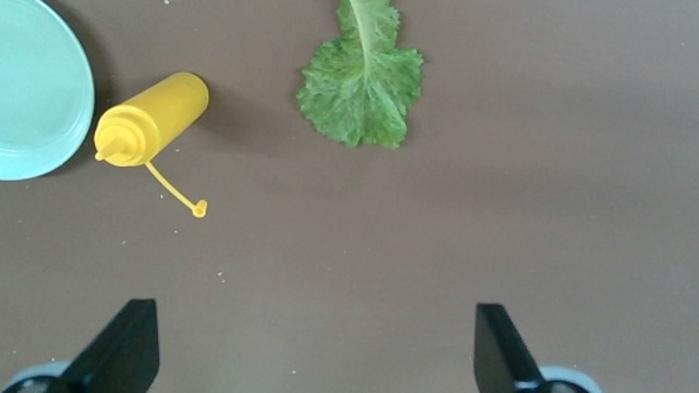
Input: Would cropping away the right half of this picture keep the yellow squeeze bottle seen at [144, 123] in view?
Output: Yes
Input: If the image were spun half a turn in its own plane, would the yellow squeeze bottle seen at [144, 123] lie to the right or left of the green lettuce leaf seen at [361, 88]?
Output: Right
